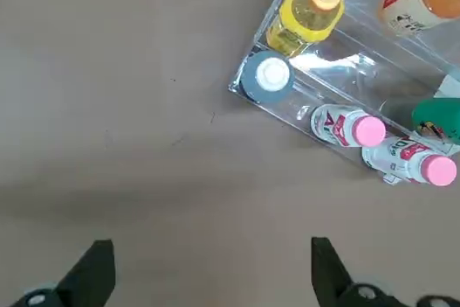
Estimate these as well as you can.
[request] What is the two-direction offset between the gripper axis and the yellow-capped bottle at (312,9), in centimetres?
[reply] right 8.2, up 14.1
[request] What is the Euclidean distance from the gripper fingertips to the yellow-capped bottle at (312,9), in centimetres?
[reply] 24.4
